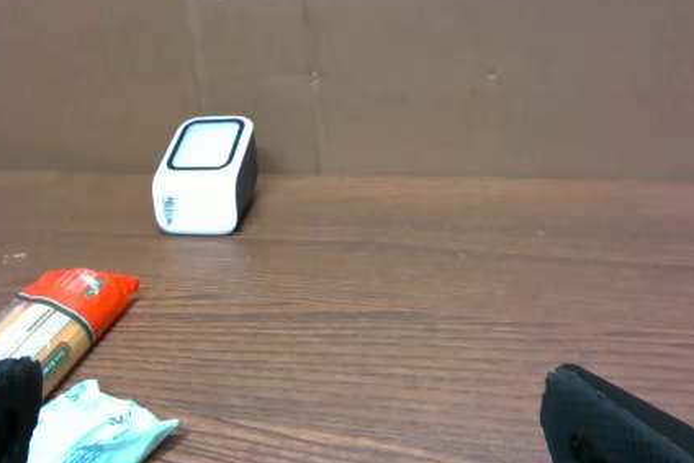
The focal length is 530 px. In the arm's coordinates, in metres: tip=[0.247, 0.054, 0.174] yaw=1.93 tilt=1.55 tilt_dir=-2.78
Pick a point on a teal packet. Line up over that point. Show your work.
Teal packet: at (97, 432)
Where the gripper would land: below the picture
Offset right in the picture ≈ -0.125 m
Offset up in the picture ≈ 0.134 m
Picture right, in the arm's axes = (cos(yaw), sin(yaw)) = (cos(1.93), sin(1.93)) = (-0.352, 0.936)
Picture up, in the arm's axes = (-sin(yaw), cos(yaw)) = (-0.936, -0.352)
Move = offset right * picture right + offset up * picture up = -0.125 * (-0.352, 0.936) + 0.134 * (-0.936, -0.352) = (-0.081, -0.164) m
Goal = tip + move = (0.247, 0.054) + (-0.081, -0.164) = (0.166, -0.110) m
Length of the move = sqrt((-0.081)^2 + (-0.164)^2) = 0.183 m
Lined up to begin with (within 0.02 m)? 0.183 >= 0.02, so no
